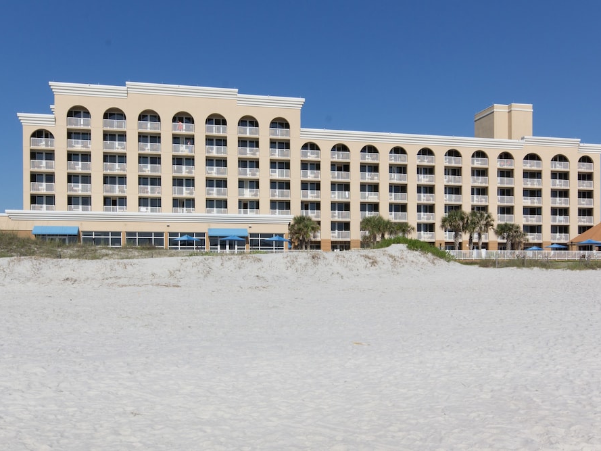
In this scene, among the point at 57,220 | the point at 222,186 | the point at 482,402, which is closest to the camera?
the point at 482,402

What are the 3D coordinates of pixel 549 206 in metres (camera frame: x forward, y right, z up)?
(65.02, 32.98, 2.51)

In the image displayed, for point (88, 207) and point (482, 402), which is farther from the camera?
point (88, 207)

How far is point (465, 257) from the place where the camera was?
42.9m

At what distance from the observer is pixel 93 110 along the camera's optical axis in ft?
174

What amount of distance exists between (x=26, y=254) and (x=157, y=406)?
2716 cm

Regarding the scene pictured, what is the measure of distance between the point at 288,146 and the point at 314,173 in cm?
449

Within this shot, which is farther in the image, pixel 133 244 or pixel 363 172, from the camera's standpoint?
pixel 363 172

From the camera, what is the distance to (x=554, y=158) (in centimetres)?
6617

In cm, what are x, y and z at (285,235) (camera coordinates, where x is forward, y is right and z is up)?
(5106, -151, -104)

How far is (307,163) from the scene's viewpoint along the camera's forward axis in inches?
2371

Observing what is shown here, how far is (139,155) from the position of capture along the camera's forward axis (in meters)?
55.1

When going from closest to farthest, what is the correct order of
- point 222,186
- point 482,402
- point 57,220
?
point 482,402 → point 57,220 → point 222,186

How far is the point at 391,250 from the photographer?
31.0 m

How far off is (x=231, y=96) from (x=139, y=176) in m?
13.4

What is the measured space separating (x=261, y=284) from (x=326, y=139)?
38.5 m

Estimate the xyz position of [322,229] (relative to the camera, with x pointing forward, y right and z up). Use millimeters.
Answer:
(59483, 2604, -483)

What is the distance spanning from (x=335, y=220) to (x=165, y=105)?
23400 mm

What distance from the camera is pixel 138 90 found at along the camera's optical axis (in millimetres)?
53859

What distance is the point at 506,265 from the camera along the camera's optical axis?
110ft

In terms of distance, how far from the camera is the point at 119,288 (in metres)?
21.8

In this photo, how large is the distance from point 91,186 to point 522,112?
5580cm

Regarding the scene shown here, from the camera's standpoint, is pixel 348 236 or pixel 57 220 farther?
pixel 348 236
